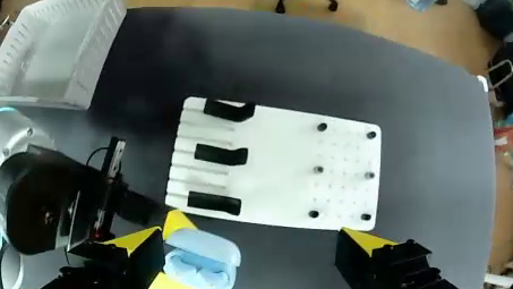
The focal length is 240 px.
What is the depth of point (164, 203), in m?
0.310
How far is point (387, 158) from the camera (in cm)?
33.7
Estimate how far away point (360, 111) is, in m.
0.349
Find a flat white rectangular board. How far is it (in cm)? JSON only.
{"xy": [295, 169], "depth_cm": 32.1}
